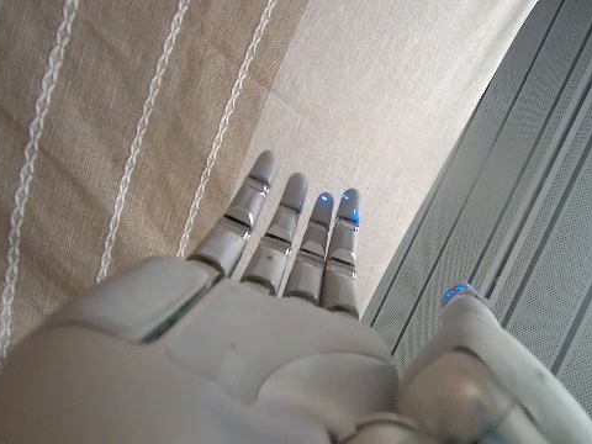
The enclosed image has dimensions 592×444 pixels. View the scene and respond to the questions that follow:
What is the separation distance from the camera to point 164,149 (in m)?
0.464

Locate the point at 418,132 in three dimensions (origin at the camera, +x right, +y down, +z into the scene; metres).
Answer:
(0.302, -0.202, 0.655)

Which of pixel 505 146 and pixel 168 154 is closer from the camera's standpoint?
pixel 168 154

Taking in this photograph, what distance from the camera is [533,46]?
4.270 feet

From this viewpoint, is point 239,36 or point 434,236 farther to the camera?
point 434,236

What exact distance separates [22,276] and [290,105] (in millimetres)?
475

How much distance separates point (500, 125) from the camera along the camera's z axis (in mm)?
1313

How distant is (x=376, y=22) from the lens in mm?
542

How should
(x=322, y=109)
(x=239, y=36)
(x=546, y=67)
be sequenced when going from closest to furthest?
(x=239, y=36)
(x=322, y=109)
(x=546, y=67)

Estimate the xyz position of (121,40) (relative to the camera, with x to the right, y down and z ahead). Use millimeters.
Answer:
(-234, -228, 412)

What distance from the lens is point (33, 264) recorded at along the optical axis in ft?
1.437

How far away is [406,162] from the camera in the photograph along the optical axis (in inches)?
26.19

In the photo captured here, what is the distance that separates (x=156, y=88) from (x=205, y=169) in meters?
0.125

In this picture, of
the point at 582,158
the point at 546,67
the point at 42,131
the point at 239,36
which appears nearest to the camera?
the point at 42,131

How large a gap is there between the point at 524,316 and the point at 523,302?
5.1 centimetres

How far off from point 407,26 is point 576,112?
1.127 meters

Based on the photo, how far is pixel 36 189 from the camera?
1.364 ft

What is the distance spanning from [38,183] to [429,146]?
29.53 inches

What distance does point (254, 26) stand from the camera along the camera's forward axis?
1.530 ft

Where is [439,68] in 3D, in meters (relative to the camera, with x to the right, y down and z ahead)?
(0.341, -0.334, 0.630)

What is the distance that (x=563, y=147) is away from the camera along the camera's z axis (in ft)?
3.612

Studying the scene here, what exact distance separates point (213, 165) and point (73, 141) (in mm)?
183
